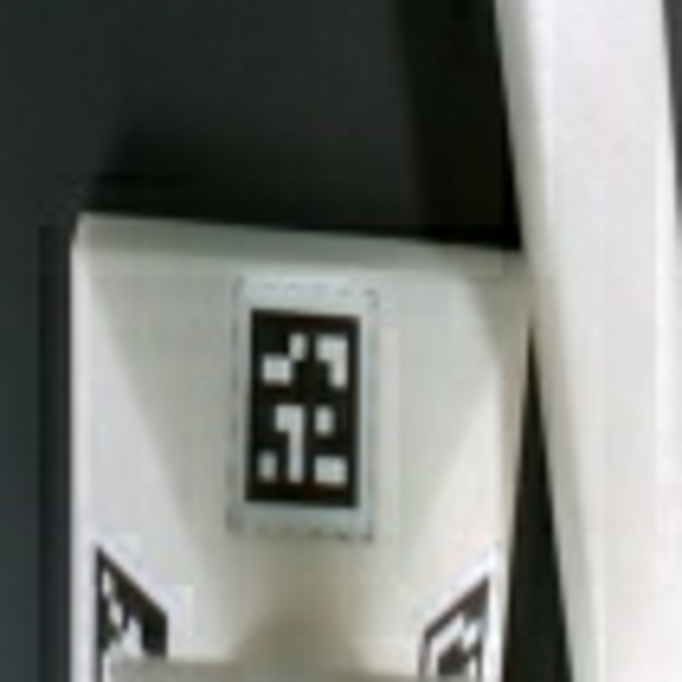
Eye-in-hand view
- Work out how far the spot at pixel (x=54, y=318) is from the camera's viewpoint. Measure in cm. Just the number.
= 19.5
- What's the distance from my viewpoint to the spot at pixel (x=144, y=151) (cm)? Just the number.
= 18.8
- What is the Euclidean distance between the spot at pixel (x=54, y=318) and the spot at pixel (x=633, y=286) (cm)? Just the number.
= 10.7
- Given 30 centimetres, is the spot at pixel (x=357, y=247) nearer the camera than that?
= Yes
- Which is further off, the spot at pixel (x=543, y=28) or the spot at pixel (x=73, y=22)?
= spot at pixel (x=73, y=22)
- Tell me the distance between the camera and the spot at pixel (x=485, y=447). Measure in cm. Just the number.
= 18.8
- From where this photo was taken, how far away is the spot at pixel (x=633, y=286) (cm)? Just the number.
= 16.6
